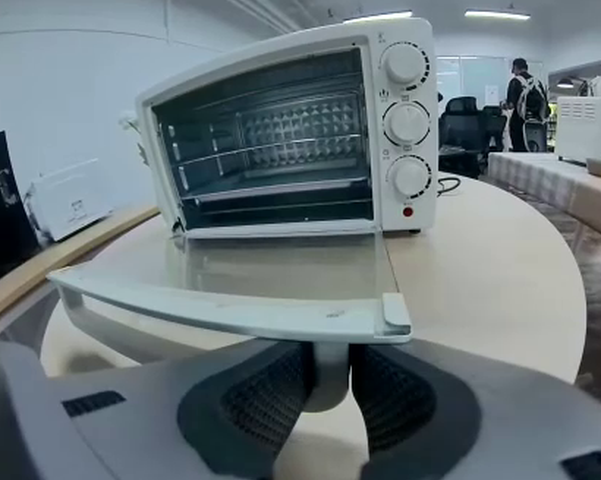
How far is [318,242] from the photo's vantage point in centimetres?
33.8

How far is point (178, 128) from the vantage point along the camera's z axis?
34.1 centimetres

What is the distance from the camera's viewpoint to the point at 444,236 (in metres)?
0.286

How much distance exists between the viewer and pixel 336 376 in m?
0.101

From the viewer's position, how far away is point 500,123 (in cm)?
251.6

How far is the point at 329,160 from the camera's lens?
0.477 metres

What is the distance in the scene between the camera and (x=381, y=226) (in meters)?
0.276

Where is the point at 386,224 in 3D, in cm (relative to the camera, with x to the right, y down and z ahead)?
(11.0, -1.9, 27.1)

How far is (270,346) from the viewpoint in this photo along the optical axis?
91mm

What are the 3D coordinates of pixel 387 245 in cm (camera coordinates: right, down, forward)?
(12.2, 0.9, 29.7)

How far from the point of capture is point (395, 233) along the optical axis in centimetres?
32.2

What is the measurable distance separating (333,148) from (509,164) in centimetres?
83.3

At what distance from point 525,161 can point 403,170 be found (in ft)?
2.822

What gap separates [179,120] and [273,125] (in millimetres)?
221

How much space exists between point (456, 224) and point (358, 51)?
0.956ft

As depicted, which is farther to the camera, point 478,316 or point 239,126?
point 239,126

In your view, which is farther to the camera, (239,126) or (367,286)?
(239,126)

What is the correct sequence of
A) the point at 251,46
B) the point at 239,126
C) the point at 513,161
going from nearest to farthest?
the point at 251,46, the point at 239,126, the point at 513,161

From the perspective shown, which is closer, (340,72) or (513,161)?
(340,72)

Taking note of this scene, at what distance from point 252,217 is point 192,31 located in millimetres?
3398

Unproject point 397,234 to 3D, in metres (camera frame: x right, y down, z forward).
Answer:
(0.147, -0.006, 0.315)

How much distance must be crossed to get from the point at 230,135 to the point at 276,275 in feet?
1.225

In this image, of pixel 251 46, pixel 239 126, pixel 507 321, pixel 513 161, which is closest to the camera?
pixel 507 321
